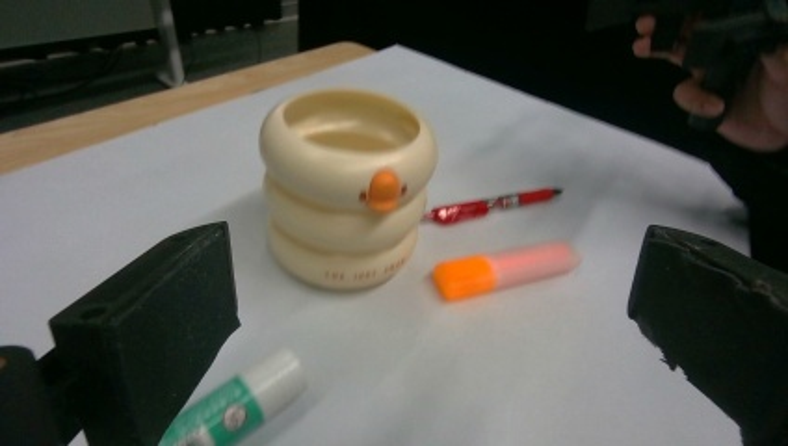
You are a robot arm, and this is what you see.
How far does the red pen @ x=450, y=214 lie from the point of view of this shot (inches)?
Roughly 12.8 inches.
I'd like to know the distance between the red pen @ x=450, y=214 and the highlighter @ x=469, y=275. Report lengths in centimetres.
Looks like 7.3 centimetres.
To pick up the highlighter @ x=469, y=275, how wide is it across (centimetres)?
Maybe 2.5 centimetres.
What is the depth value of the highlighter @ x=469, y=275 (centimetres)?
About 26.7 centimetres from the camera.
